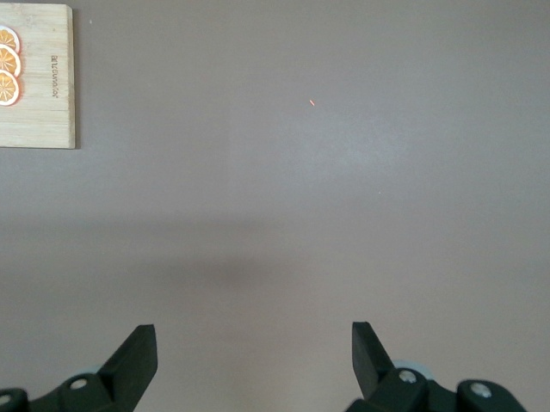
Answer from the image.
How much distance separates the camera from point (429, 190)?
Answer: 58 cm
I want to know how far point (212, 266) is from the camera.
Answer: 60 cm
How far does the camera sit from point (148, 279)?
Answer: 61 cm
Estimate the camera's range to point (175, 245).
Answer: 60 cm
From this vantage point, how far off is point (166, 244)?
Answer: 60 cm
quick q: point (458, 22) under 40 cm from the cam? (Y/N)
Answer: N
